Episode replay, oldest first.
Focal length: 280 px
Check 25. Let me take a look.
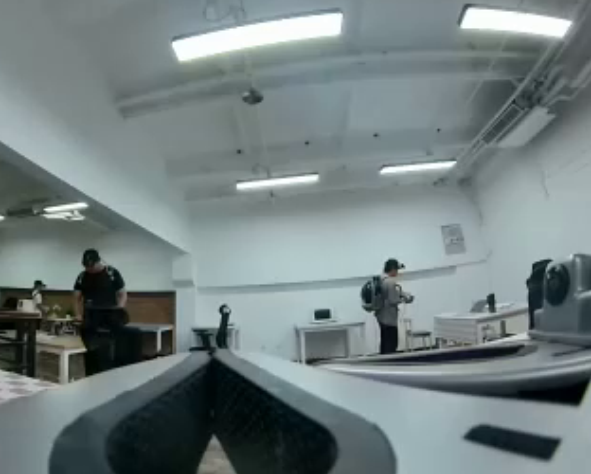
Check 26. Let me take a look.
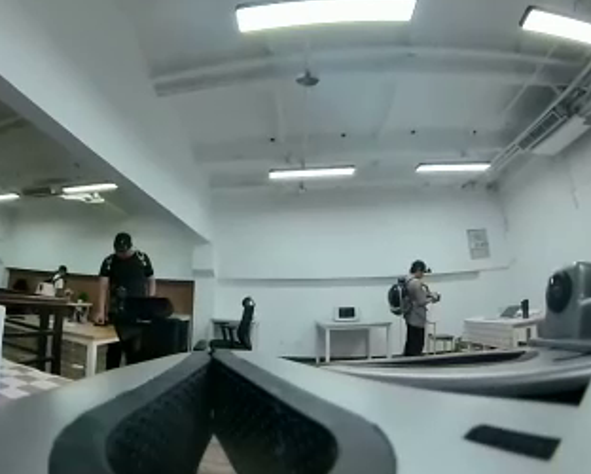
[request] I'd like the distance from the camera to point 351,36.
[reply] Approximately 2.64m
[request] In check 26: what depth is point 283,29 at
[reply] Approximately 2.46m
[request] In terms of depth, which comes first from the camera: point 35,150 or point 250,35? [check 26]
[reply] Point 250,35
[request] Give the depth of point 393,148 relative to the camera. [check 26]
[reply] Approximately 4.37m
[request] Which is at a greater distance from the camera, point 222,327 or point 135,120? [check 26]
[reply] Point 222,327
